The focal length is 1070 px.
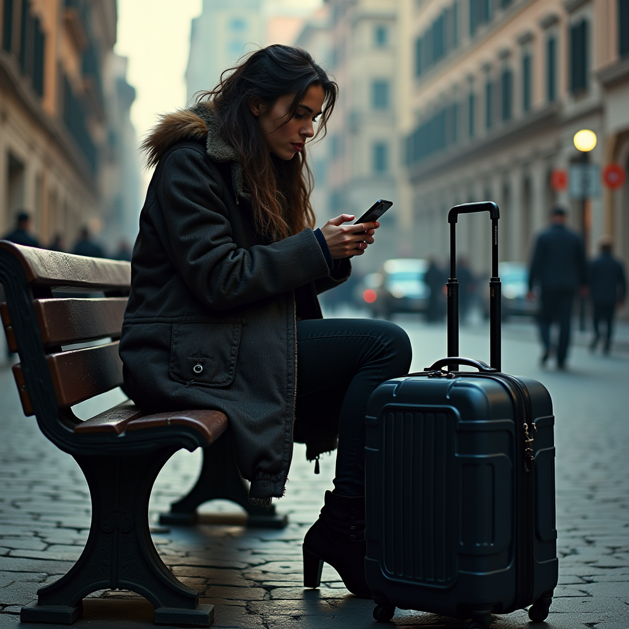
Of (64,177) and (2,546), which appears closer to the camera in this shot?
(2,546)

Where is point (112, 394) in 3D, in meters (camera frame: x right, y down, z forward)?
(-1.84, 0.73, 9.73)

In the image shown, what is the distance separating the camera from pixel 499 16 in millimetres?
36594

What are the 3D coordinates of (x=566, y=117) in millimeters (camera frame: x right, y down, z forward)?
(6915, -5412, 29312)

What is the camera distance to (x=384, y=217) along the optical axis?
58844 mm

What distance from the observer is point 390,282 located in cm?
2844

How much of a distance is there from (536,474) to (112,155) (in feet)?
203

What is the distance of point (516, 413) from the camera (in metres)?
2.74

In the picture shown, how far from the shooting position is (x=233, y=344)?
3029mm

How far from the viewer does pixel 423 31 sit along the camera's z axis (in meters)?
48.8

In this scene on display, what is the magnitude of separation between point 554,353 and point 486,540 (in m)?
11.9

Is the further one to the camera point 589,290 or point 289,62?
point 589,290

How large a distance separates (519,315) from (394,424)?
74.9 feet

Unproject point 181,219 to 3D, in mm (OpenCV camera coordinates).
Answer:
(-380, -271, 3045)

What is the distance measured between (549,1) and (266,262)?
30.1 m

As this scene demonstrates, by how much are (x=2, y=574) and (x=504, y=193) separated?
34438 millimetres

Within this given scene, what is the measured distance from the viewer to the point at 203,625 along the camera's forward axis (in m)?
2.89

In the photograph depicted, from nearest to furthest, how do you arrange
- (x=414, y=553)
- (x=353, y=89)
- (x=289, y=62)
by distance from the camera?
(x=414, y=553), (x=289, y=62), (x=353, y=89)

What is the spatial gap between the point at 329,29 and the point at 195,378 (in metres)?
77.6

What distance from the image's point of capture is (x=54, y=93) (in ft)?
91.4

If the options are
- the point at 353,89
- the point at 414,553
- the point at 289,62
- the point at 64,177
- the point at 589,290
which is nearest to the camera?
the point at 414,553

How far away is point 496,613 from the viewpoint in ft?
9.52
